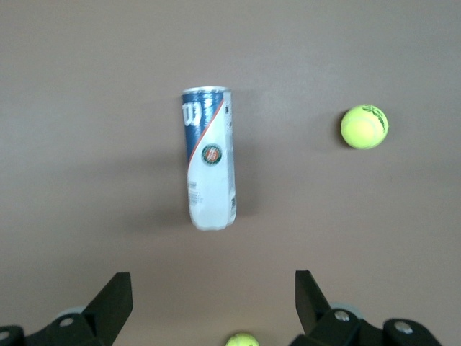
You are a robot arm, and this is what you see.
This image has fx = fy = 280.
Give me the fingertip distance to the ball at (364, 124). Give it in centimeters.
34.8
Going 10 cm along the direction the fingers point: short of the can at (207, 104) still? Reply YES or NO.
YES.
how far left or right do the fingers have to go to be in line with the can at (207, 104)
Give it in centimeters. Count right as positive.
-2.2
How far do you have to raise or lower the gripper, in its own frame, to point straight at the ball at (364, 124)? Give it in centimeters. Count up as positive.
10.4
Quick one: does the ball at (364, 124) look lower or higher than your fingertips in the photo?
Higher.
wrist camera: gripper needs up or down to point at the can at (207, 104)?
up
